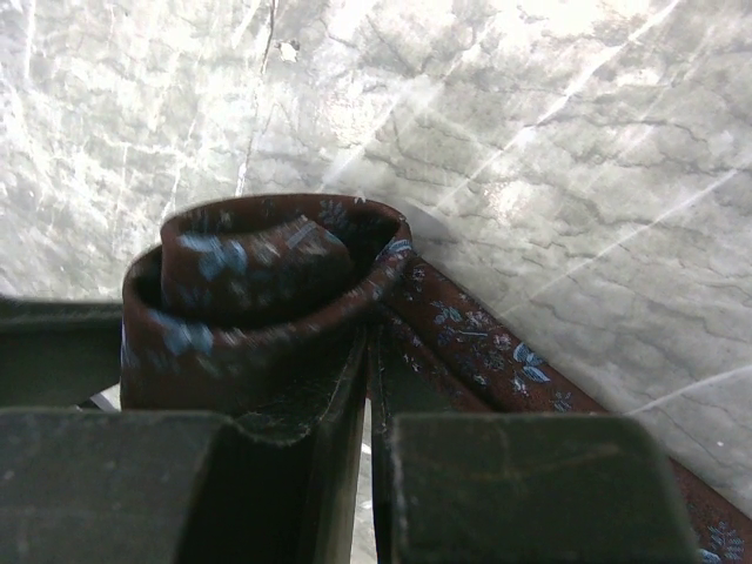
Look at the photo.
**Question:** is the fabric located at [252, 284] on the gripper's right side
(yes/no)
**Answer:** no

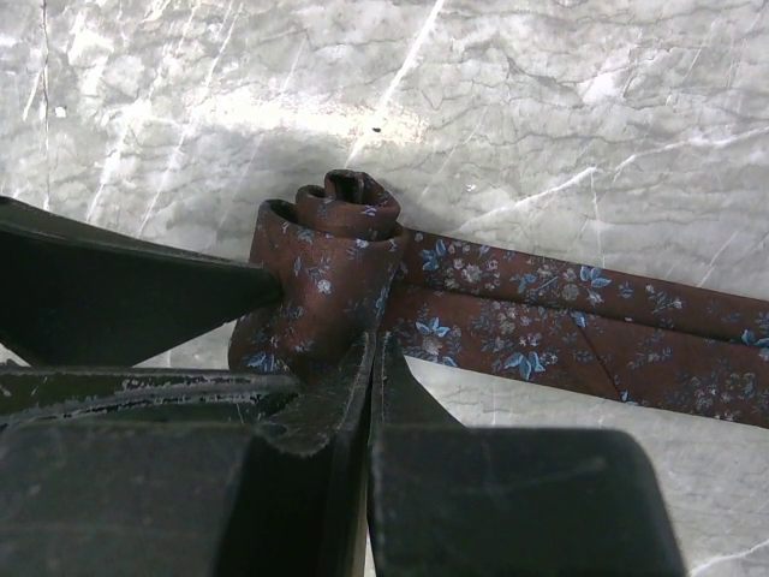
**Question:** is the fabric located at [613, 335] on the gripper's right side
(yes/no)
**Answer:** yes

